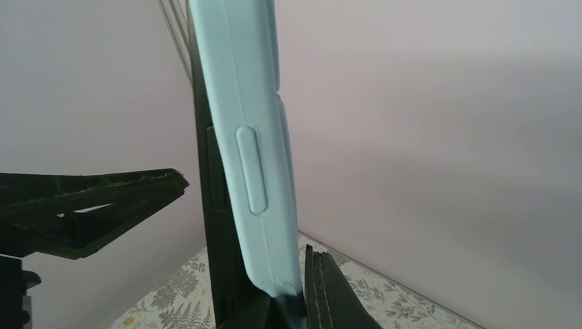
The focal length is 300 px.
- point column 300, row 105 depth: 0.496 metres.
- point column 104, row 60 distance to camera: 0.541 metres.
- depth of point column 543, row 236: 0.335 metres.
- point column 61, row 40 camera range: 0.490 metres.
